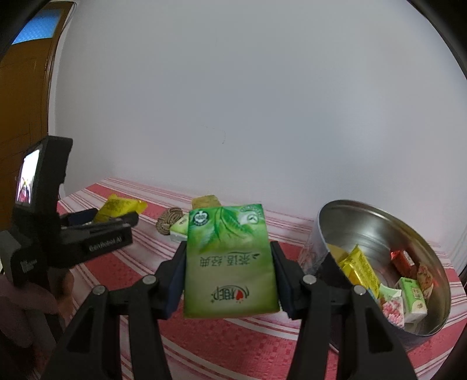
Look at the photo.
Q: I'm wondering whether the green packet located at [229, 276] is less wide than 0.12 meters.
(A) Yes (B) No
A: A
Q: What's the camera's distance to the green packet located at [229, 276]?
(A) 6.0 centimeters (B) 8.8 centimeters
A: B
